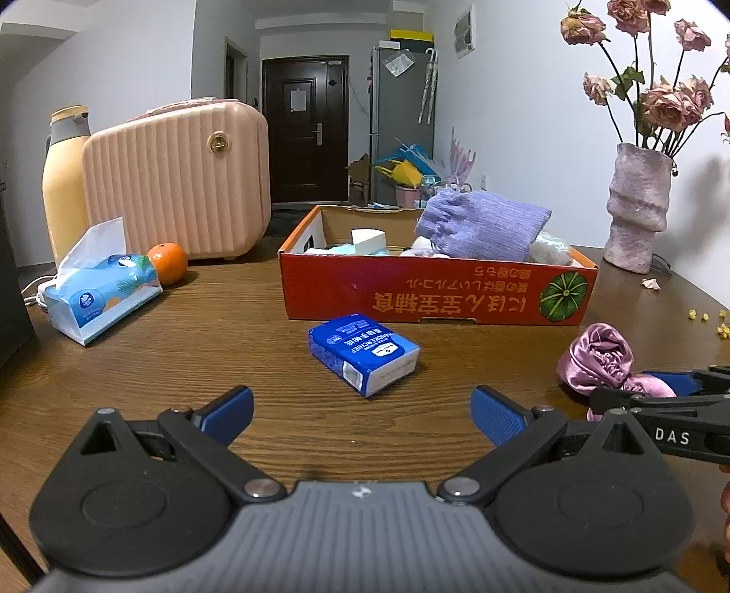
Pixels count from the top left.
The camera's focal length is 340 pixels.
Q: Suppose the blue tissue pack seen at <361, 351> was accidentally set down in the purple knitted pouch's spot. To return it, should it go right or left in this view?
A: left
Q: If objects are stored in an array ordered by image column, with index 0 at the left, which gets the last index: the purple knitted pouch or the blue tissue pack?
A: the purple knitted pouch
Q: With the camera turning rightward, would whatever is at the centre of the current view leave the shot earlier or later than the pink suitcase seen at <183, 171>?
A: later
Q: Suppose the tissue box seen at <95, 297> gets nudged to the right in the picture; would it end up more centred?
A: yes
